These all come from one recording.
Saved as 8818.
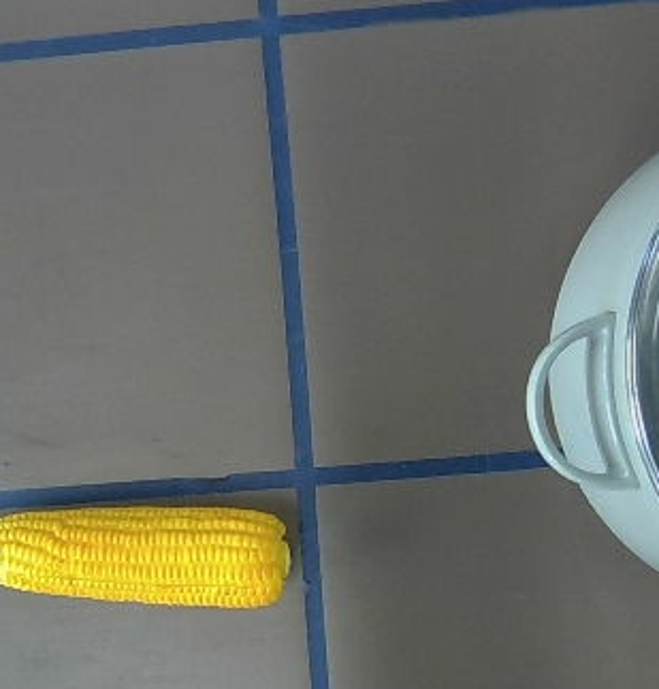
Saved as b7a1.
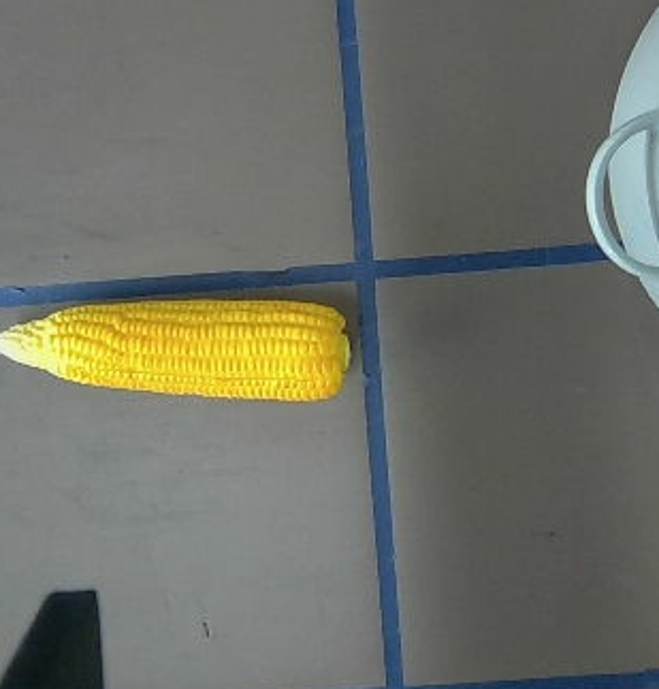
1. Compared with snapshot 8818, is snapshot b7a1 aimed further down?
yes
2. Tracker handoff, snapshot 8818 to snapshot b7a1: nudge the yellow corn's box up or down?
up
